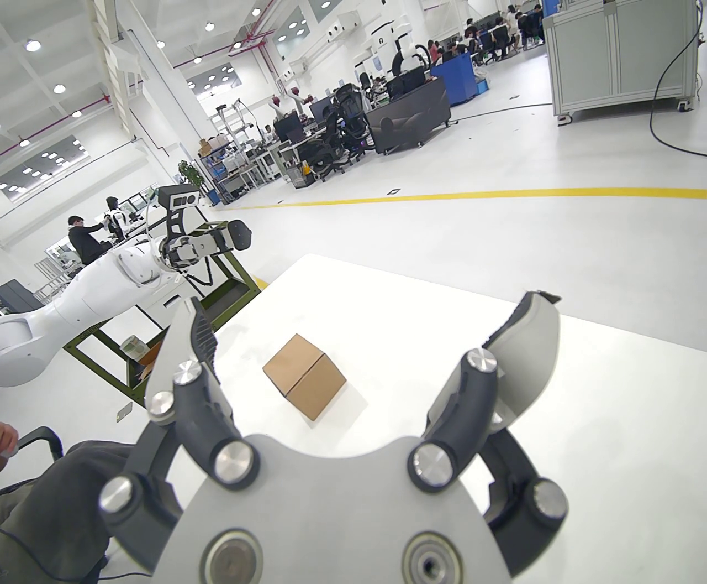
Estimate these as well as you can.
For point (244, 427) versus point (476, 485), the deeper object is point (244, 427).
The distance of point (117, 161) from point (505, 380) is about 6016 millimeters.
The distance from point (244, 427) to point (508, 329) is 494 millimeters.
The distance from point (476, 485) to point (78, 82) is 6486 millimeters.
As far as I can tell, point (163, 368) is 83 millimeters from the camera.
In the comparison between point (117, 161) and point (508, 329), the closer to the camera is point (508, 329).
Measured from the camera, the closer of point (505, 380) and point (78, 82) is point (505, 380).
